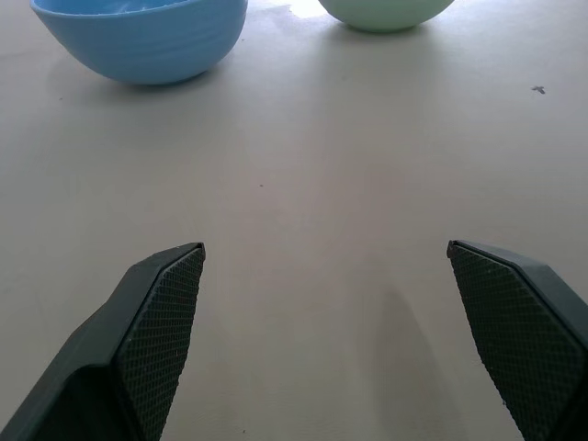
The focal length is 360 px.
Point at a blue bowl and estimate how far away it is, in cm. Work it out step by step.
Position in the image: (143, 39)
Edge pixels: (60, 42), (235, 42)
Size in pixels = 235 − 60 = 175 px
True size ≈ 9.7 cm
Depth = focal length × true size / size in pixels = 360 × 9.7 / 175 = 20.0 cm
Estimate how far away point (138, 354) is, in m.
0.062
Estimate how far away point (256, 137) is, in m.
0.189
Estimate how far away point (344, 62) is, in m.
0.242
